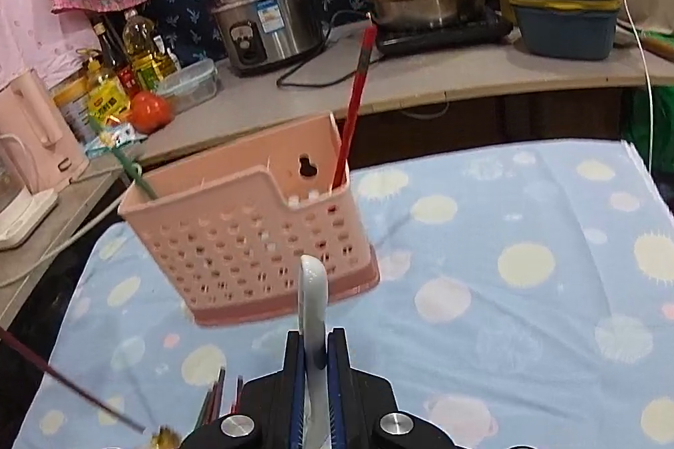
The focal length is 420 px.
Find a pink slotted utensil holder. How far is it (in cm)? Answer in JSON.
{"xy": [258, 238], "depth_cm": 32.5}
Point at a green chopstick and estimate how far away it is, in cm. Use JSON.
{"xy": [127, 167], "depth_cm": 34.5}
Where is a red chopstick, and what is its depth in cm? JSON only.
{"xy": [353, 107], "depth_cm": 30.2}
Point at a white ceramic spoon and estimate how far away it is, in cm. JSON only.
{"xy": [315, 314], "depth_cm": 11.4}
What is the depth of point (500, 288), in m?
0.319
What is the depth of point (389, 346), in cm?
31.4
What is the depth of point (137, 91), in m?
1.058
